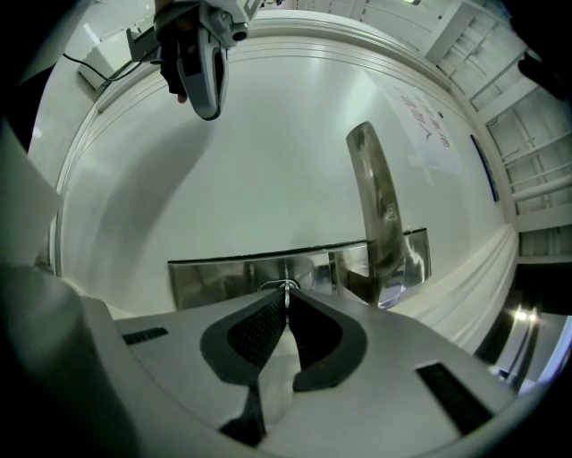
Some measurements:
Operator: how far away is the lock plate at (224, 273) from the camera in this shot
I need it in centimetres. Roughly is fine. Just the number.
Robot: 12
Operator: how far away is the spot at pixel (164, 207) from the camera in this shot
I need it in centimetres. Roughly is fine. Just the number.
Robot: 14
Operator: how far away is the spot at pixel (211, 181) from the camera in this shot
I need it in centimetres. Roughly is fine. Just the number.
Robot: 14
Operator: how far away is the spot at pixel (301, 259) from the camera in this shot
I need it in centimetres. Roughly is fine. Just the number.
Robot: 12
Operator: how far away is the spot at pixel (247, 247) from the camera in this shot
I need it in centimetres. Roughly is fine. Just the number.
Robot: 13
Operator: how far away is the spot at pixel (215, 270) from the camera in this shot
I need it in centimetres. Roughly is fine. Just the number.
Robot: 12
